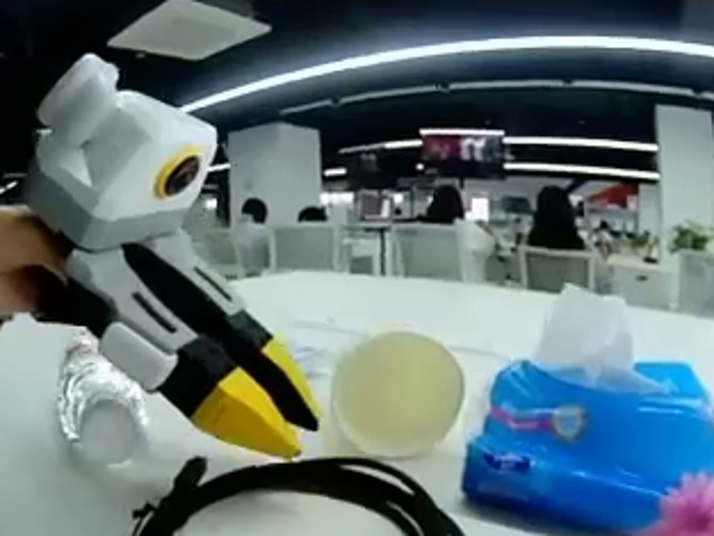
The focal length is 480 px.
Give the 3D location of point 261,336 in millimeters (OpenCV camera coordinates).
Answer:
(-51, 37, 256)

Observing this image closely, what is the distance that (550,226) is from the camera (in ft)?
8.486

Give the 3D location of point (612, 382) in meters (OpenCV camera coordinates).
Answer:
(0.126, 0.047, 0.206)

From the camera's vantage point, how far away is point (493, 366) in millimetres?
461

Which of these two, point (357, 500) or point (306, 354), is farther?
point (306, 354)

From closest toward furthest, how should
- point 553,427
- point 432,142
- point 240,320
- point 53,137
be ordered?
point 53,137 → point 553,427 → point 240,320 → point 432,142

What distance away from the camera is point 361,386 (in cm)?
25.3

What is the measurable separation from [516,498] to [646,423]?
71 millimetres

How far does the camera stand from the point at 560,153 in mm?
5082

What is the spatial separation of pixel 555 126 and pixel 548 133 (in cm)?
12.2

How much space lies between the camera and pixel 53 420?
0.292m

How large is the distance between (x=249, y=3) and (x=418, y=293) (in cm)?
312.1

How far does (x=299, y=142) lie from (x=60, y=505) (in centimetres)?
520.7

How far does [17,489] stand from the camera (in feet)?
0.628

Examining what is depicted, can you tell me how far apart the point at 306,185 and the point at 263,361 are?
499.9 cm

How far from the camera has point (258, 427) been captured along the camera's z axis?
204 mm

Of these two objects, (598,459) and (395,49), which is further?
(395,49)

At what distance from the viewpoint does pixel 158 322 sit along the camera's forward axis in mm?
201

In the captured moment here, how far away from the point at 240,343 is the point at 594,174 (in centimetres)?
561.6

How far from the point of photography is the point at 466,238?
251.3cm

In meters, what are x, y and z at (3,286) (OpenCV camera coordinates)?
(-0.174, 0.001, 0.196)

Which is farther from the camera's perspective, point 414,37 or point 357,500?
point 414,37

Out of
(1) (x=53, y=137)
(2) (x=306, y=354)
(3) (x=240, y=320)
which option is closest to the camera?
(1) (x=53, y=137)
